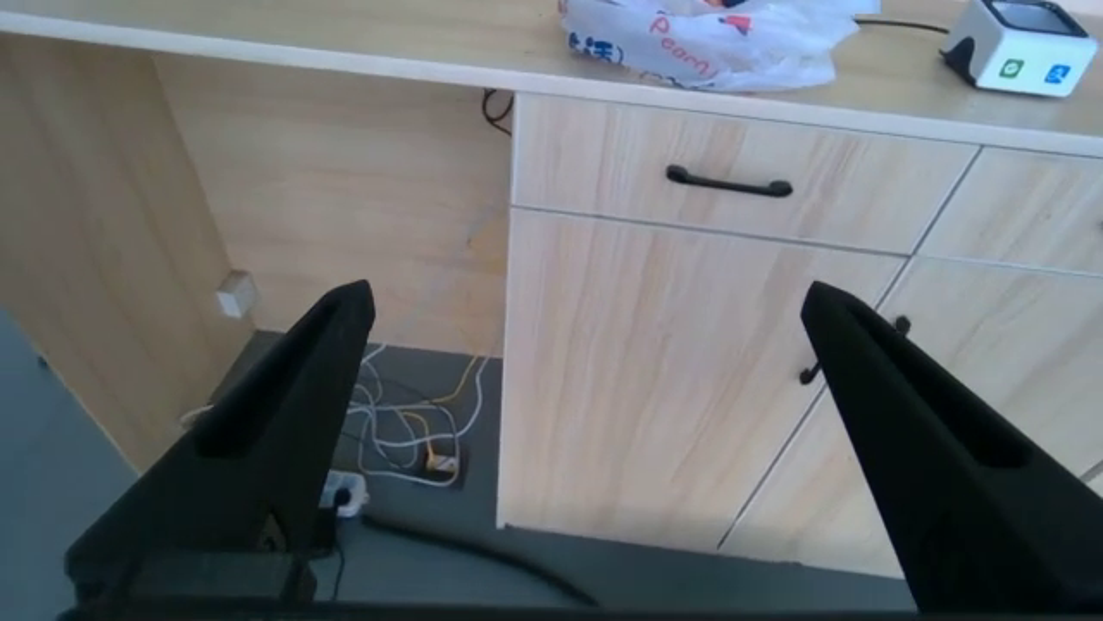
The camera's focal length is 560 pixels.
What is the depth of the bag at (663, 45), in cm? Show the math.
Real size ≈ 23.4 cm
Edges: (569, 45), (835, 45)
Size in the image = 835 - 569 = 266 px
Distance = focal length · real size / size in the image = 560 · 23.4 / 266 = 49.3 cm
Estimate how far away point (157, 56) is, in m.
0.981
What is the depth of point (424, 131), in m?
1.053
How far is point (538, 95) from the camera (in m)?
0.537
